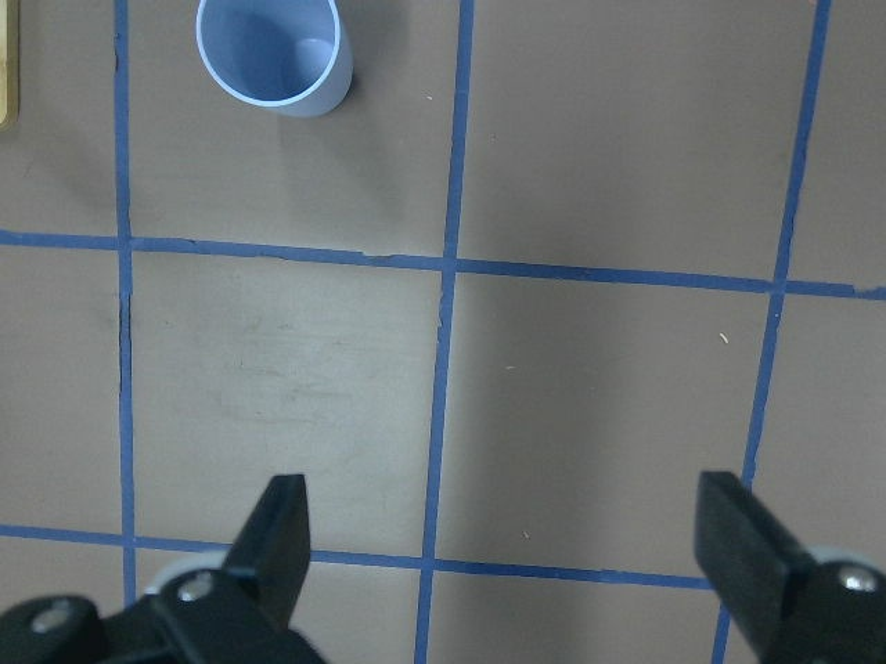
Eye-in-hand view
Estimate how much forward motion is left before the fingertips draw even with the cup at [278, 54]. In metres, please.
Still 0.320 metres.
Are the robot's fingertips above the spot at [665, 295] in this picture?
No.
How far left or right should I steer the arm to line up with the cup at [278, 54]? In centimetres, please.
It's 13.9 centimetres to the left.
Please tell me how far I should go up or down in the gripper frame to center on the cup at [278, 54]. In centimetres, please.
The gripper should go 16.4 centimetres up.
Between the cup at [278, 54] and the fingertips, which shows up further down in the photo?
The fingertips are further down in the photo.
